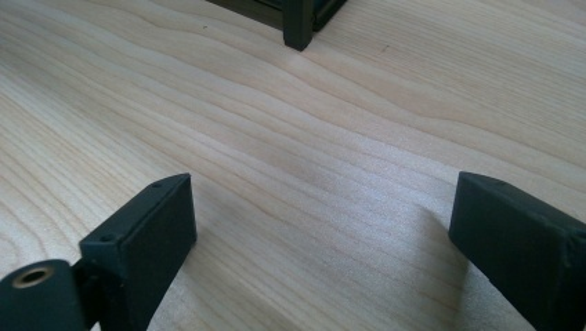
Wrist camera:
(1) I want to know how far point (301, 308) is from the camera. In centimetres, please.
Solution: 8.9 centimetres.
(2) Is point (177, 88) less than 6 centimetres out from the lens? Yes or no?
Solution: No.
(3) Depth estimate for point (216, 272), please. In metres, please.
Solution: Its depth is about 0.094 metres.
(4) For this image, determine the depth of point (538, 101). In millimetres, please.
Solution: Close to 125 millimetres.
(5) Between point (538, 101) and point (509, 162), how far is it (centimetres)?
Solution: Best guess: 3.7 centimetres.
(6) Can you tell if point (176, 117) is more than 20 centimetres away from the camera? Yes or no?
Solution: No.
